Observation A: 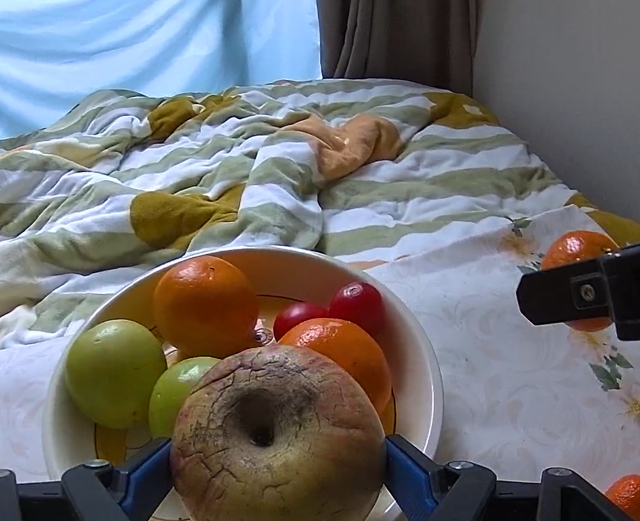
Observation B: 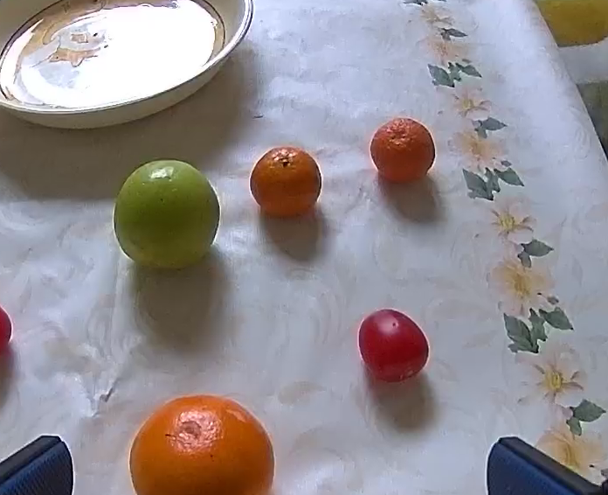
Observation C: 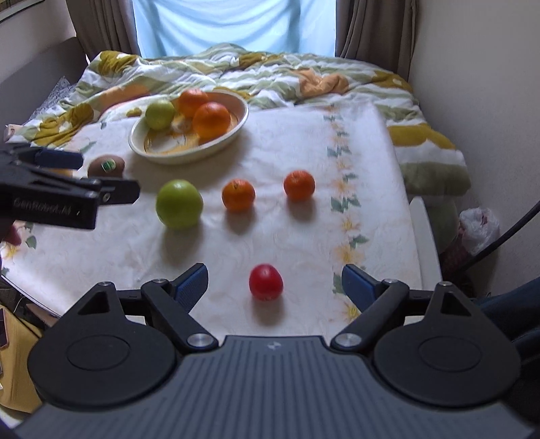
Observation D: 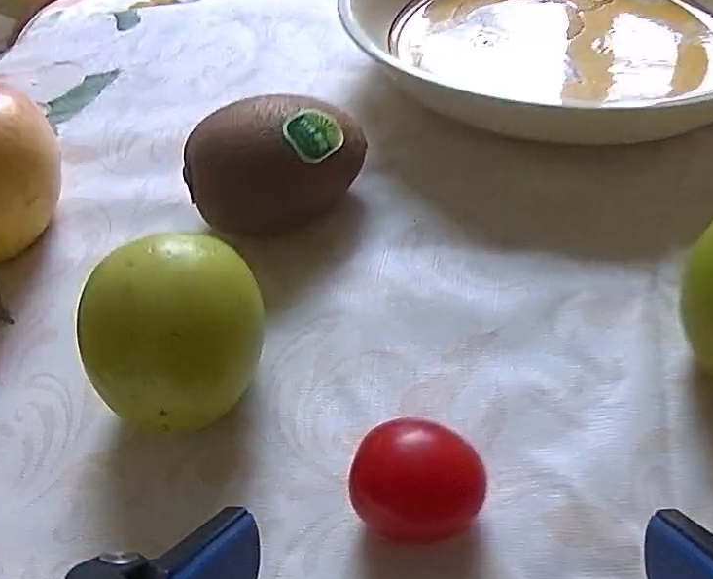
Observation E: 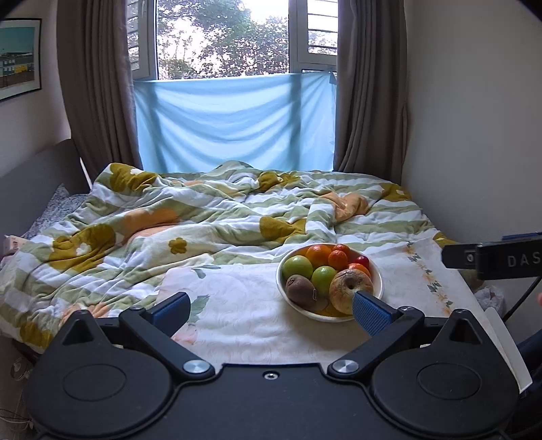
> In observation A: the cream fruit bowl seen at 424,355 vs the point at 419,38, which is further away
The point at 419,38.
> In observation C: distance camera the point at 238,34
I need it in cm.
129.6 cm.
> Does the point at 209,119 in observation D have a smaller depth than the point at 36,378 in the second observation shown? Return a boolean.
True
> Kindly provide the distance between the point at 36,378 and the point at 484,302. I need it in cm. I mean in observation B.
22.5 cm.
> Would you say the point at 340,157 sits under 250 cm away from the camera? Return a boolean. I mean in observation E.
True
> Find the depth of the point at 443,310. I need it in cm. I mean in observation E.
39.4 cm.
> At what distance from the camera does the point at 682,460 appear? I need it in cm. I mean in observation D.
17.5 cm.
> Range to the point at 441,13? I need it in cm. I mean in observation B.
47.5 cm.
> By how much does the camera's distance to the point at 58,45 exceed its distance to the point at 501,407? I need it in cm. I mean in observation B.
13.8 cm.
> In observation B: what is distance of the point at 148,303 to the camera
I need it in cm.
31.5 cm.
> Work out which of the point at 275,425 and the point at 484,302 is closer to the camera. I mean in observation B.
The point at 275,425.
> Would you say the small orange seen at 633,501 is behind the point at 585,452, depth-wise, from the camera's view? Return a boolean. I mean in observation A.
False
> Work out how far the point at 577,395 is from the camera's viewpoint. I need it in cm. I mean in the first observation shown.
23.2 cm.
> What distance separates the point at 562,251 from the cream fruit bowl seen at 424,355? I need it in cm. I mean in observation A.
9.1 cm.
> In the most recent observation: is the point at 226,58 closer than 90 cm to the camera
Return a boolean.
False
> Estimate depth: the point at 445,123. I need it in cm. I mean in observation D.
28.1 cm.
